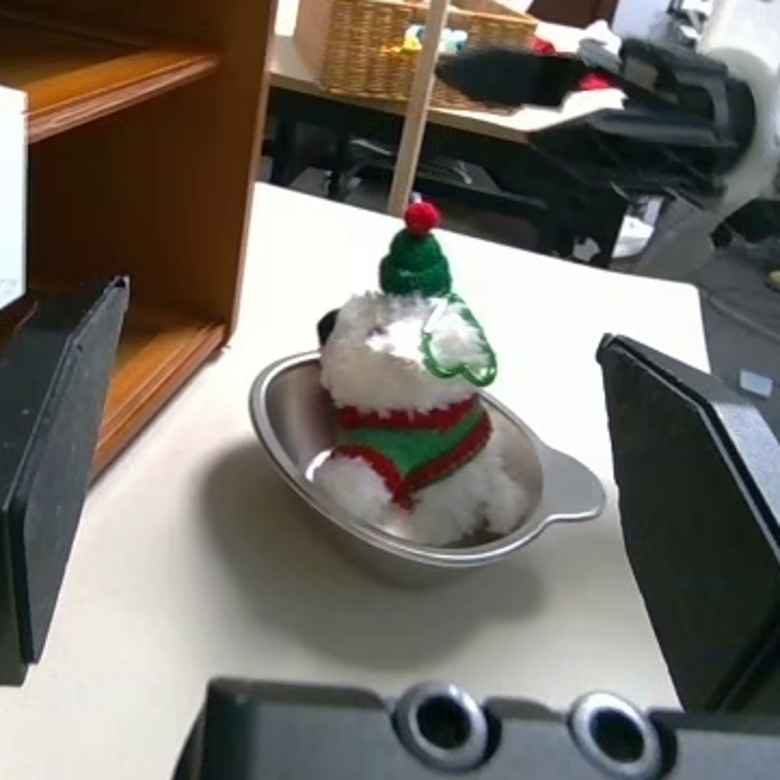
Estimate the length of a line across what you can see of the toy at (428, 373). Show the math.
Actual span: about 6.9 cm
Endpoints: (332, 395), (492, 360)
Apparent span = sqrt((492 - 332)^2 + (395 - 360)^2) = 164 px
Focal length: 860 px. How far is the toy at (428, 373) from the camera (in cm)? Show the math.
Distance = focal length * actual span / apparent span = 860 * 6.9 / 164 = 36.2 cm
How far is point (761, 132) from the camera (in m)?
0.329
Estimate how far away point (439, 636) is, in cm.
32.6
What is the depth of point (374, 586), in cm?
34.5
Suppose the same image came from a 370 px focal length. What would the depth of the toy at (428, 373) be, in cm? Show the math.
Distance = focal length * actual span / apparent span = 370 * 6.9 / 164 = 15.6 cm
